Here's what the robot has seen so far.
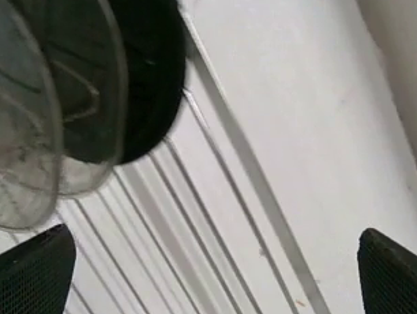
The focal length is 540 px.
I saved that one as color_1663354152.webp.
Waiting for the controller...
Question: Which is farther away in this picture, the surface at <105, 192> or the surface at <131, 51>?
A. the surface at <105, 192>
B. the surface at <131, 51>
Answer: A

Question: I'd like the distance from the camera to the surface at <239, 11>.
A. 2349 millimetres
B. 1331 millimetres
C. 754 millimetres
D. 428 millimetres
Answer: D

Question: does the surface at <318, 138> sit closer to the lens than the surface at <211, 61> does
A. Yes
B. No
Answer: B

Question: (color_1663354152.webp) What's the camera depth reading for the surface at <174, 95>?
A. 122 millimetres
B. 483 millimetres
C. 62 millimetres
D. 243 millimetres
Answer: D

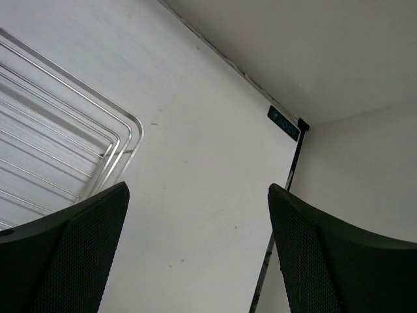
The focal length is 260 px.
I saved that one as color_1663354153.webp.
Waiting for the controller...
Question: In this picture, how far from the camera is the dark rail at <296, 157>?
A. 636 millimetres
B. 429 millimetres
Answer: A

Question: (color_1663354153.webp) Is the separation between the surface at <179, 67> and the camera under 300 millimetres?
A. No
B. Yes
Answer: A

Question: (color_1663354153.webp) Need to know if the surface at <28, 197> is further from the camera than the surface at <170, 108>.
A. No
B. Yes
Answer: A

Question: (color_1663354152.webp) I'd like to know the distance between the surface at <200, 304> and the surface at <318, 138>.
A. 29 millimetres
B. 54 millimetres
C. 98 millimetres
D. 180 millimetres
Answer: D

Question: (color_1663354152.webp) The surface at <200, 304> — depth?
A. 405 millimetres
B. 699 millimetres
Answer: A

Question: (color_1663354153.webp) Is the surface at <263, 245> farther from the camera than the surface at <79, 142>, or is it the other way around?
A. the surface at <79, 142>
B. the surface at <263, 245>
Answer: B

